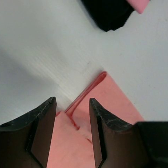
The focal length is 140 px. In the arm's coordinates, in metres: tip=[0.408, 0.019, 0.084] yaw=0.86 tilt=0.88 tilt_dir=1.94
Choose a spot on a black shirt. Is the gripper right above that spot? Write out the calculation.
Black shirt: pixel (108, 14)
Where the gripper would land: (52, 91)
Error right in the picture ~ 0.073 m
Error up in the picture ~ 0.112 m
Picture right, in the arm's axes = (cos(yaw), sin(yaw)) = (cos(0.86), sin(0.86)) = (0.652, 0.758)
Picture up, in the arm's axes = (-sin(yaw), cos(yaw)) = (-0.758, 0.652)
Move = error right * picture right + error up * picture up = 0.073 * (0.652, 0.758) + 0.112 * (-0.758, 0.652) = (-0.037, 0.128) m
Target = tip + move = (0.408, 0.019) + (-0.037, 0.128) = (0.371, 0.147) m
Distance to move = sqrt((-0.037)**2 + 0.128**2) = 0.133 m
Lined up (within 0.02 m)? 0.133 >= 0.02, so no
